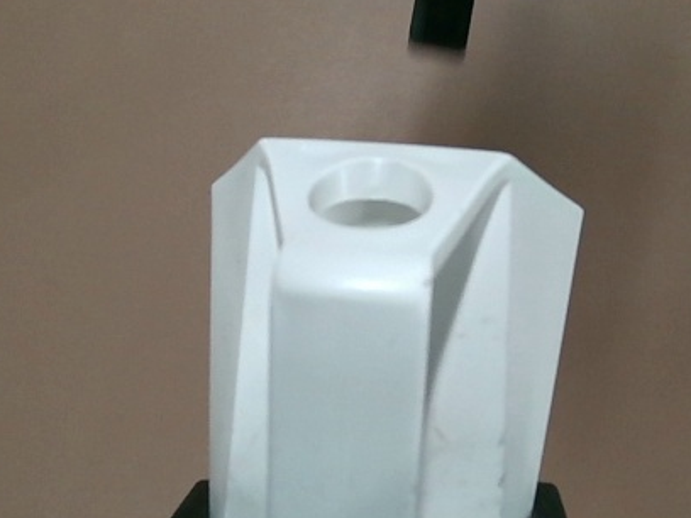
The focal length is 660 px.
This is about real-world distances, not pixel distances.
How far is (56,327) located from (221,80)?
0.243 metres

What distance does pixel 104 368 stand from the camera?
531 mm

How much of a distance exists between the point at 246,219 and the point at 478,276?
0.139 ft

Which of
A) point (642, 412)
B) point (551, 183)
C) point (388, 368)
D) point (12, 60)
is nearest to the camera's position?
point (388, 368)

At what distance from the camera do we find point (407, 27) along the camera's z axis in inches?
22.97

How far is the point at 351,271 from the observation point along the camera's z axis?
0.310ft

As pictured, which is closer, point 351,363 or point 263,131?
point 351,363

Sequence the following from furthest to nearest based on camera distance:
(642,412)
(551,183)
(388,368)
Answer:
(551,183)
(642,412)
(388,368)

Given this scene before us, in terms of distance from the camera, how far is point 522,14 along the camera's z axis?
58.2 centimetres

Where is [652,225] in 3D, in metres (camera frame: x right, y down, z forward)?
(0.261, -0.028, 0.534)

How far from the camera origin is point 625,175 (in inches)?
21.44

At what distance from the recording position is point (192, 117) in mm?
573

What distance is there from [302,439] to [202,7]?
56.7 centimetres

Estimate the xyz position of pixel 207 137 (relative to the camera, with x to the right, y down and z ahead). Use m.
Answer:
(-0.114, -0.101, 0.569)

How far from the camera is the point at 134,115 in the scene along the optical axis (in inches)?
22.65

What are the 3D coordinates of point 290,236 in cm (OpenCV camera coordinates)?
(-0.8, -0.3, 10.2)

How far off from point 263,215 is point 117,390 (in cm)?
45.4

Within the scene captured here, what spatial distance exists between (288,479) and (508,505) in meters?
0.046

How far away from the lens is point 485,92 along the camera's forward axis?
567mm

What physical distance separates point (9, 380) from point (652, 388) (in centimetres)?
50.9

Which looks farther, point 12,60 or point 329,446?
point 12,60

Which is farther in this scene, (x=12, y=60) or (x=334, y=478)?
(x=12, y=60)

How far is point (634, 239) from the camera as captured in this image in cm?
53.2
